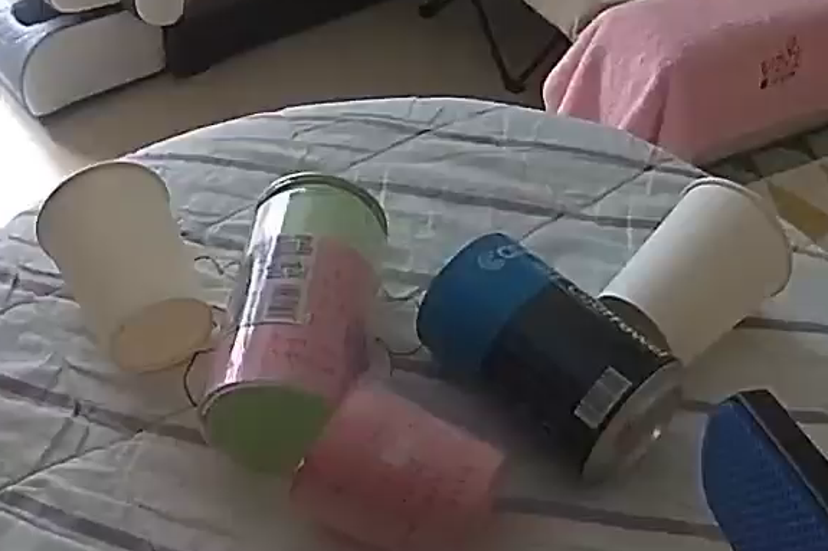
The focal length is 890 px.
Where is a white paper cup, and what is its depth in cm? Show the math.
Pixel: (128, 271)
Endpoints: (81, 172), (183, 368)
Size in the image = √((183 - 81)² + (368 - 172)²) = 221 px
Actual size ≈ 10.8 cm
Depth = focal length · actual size / size in the image = 890 · 10.8 / 221 = 43.5 cm
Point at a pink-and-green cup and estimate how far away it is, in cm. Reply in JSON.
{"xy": [294, 335], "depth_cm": 35.0}
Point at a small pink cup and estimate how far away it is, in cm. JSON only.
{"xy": [402, 479], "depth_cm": 30.7}
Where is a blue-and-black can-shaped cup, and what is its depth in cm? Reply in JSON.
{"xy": [553, 357], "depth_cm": 34.8}
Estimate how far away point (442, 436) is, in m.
0.32
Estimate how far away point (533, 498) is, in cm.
34.8
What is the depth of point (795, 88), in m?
1.03
